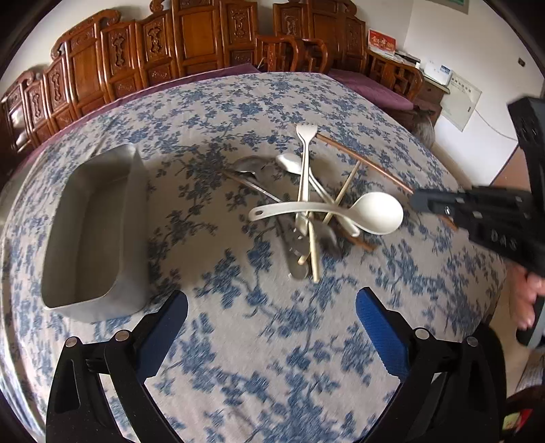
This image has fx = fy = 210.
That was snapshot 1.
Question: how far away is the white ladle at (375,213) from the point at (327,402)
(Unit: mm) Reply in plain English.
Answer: I'd say 199 millimetres.

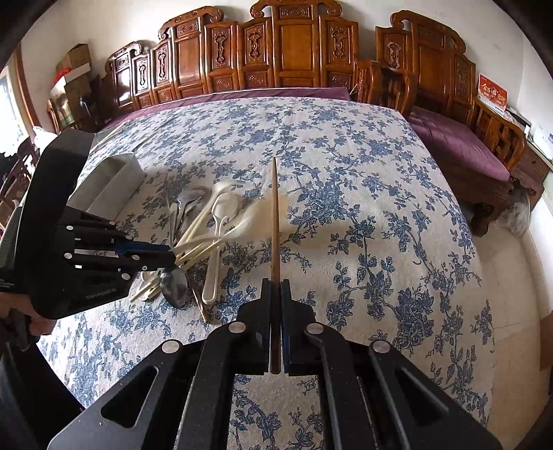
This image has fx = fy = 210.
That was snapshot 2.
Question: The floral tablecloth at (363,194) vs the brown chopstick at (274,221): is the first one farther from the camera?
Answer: Yes.

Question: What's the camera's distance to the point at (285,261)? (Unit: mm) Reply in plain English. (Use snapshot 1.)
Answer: Maybe 197 millimetres.

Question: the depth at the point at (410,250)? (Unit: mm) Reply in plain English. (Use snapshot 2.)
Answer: 209 millimetres from the camera.

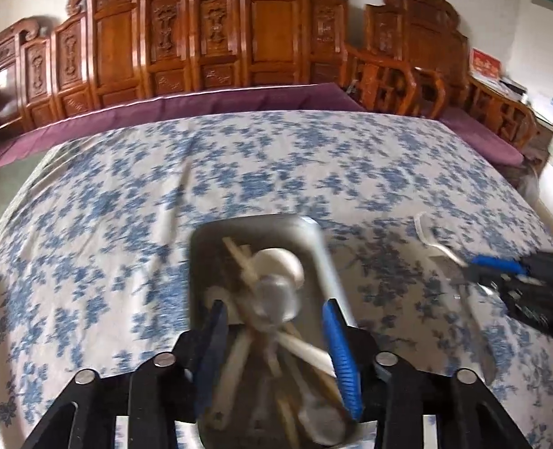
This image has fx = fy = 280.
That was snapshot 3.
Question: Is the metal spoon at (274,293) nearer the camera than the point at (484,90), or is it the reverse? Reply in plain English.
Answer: The metal spoon at (274,293) is nearer.

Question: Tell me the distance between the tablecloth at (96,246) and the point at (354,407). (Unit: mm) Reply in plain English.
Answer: Roughly 343 millimetres.

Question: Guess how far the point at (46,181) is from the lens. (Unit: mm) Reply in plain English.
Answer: 398 millimetres or so.

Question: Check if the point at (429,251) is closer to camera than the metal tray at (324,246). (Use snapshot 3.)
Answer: No.

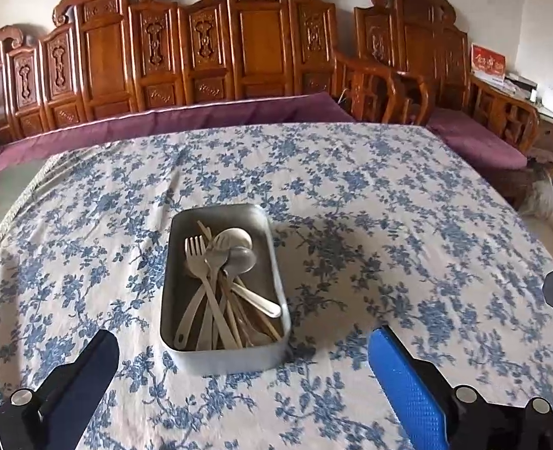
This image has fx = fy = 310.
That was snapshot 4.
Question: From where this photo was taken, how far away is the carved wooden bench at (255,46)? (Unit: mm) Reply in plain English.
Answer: Its depth is about 1207 millimetres.

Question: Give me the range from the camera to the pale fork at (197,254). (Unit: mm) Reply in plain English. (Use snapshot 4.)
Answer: It's about 355 millimetres away.

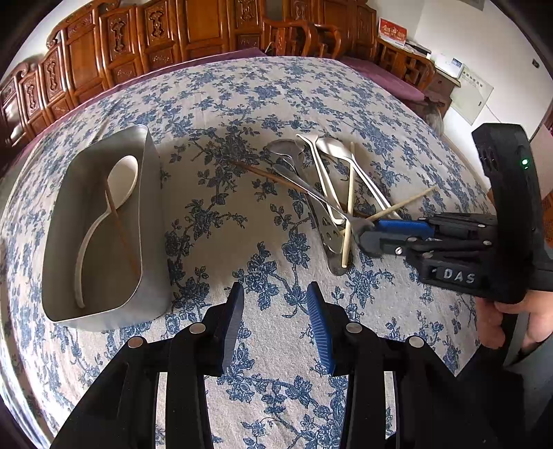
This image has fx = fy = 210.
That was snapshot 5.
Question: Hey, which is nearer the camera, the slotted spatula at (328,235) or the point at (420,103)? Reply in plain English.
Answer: The slotted spatula at (328,235) is the nearer one.

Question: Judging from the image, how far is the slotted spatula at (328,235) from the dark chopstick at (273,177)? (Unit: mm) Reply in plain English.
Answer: Looks like 86 millimetres.

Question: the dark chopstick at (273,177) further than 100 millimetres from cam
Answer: Yes.

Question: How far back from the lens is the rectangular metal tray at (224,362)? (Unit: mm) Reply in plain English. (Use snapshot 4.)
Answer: It's about 262 millimetres away.

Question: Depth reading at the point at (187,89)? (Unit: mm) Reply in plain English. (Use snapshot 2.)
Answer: Roughly 1112 millimetres from the viewpoint.

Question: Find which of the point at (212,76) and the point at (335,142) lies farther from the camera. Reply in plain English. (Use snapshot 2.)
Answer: My answer is the point at (212,76).

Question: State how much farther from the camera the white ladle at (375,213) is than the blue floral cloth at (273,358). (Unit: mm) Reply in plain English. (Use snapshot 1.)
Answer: Roughly 68 millimetres.

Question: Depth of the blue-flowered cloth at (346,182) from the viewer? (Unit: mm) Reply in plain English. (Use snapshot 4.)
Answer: Somewhere near 560 millimetres.

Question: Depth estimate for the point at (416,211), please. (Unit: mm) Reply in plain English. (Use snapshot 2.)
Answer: I'd say 245 millimetres.

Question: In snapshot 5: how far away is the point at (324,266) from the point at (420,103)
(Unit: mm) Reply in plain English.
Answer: The distance is about 1246 millimetres.

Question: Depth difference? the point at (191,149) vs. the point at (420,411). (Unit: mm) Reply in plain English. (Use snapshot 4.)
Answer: 587 millimetres more distance.

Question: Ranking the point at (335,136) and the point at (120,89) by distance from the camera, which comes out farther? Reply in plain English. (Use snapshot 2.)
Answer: The more distant is the point at (120,89).

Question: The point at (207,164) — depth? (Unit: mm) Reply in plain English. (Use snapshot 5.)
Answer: Depth: 228 millimetres.

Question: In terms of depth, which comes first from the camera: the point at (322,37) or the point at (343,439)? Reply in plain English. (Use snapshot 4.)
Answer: the point at (343,439)

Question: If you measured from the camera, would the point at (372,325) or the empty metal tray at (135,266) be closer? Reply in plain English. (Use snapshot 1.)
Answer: The point at (372,325) is in front.

